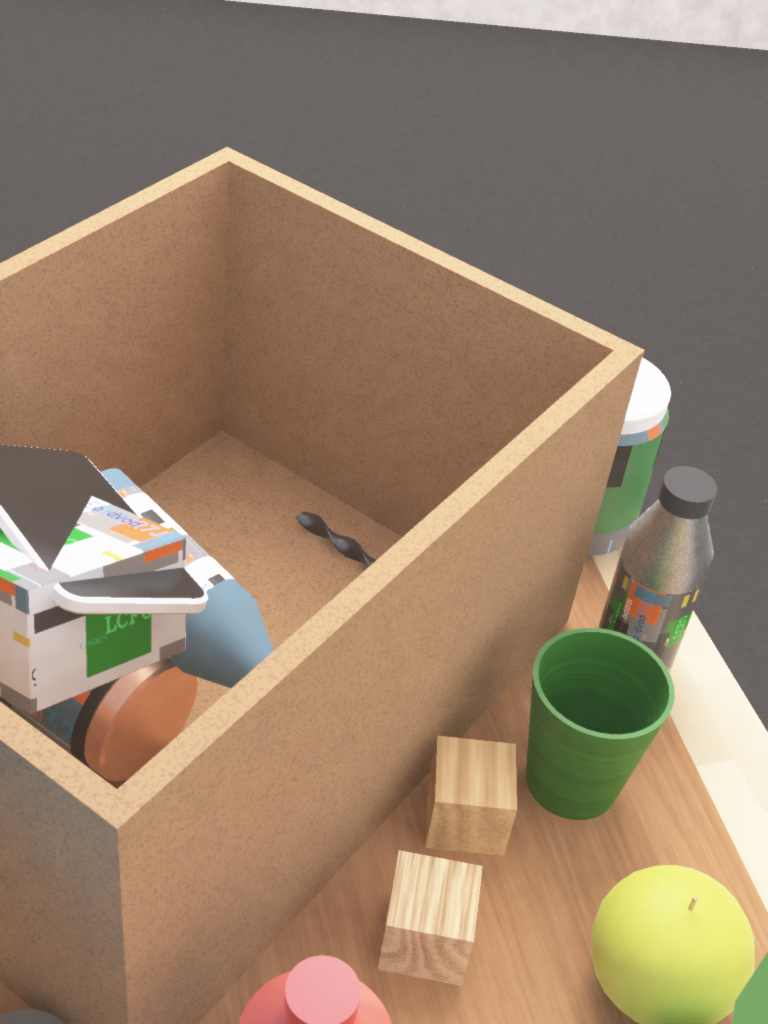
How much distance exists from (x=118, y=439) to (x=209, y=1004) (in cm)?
37.3

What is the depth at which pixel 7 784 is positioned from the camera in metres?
0.544

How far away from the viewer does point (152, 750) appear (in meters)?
0.771

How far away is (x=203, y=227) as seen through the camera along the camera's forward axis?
0.865 meters

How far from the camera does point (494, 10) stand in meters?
3.446

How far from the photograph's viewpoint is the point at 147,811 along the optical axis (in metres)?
0.515

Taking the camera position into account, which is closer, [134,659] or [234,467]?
[134,659]

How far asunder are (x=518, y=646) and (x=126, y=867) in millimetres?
359

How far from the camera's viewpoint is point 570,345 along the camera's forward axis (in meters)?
0.765

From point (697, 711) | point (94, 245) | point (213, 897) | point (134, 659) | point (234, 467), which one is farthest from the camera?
point (234, 467)

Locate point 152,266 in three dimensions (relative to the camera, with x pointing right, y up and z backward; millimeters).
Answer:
(-141, 149, -841)

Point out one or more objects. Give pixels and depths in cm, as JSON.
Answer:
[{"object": "phone", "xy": [50, 518], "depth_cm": 66.2}, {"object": "cube", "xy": [471, 796], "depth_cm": 74.1}]

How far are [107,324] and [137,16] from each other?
2726 millimetres

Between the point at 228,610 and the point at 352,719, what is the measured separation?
0.105 meters

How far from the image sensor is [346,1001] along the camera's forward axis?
54.6cm

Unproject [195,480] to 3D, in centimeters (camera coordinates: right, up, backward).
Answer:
(-13.1, 2.2, -96.0)

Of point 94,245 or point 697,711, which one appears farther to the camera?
point 697,711

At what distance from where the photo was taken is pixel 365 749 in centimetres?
68.9
